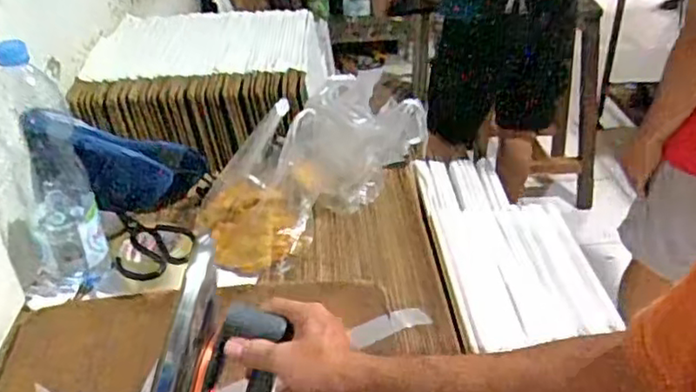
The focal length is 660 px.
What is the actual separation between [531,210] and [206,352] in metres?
0.609

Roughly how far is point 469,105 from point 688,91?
1.724 m

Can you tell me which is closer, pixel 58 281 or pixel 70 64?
pixel 58 281

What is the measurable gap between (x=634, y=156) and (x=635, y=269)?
0.269 m

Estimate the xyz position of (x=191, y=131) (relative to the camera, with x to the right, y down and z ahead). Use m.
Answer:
(-0.357, -0.146, 1.492)

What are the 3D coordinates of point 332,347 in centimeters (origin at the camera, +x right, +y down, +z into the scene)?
(-1.2, 12.2, 53.4)

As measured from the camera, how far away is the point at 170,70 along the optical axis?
1997 millimetres

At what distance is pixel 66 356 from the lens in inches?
30.63

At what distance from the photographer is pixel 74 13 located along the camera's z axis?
1618 mm

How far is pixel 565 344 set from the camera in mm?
461

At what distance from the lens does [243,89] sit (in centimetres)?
146.1

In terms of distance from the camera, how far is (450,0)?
6.537 ft

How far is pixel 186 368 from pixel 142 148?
1.424 ft

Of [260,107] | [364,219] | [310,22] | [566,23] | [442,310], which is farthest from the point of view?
[566,23]

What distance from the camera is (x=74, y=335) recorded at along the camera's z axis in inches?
31.51

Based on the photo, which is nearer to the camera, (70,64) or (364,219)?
(364,219)

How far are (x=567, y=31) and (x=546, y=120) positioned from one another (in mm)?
457

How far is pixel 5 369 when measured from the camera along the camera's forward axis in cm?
76.7

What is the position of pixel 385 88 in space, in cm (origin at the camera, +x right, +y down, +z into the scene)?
(13.8, -39.2, 238.1)

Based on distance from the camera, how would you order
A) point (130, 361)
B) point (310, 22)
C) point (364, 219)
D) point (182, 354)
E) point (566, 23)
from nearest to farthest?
point (182, 354) → point (130, 361) → point (364, 219) → point (310, 22) → point (566, 23)

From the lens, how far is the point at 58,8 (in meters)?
1.552

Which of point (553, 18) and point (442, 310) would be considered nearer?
point (442, 310)

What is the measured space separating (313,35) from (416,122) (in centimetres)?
100.5
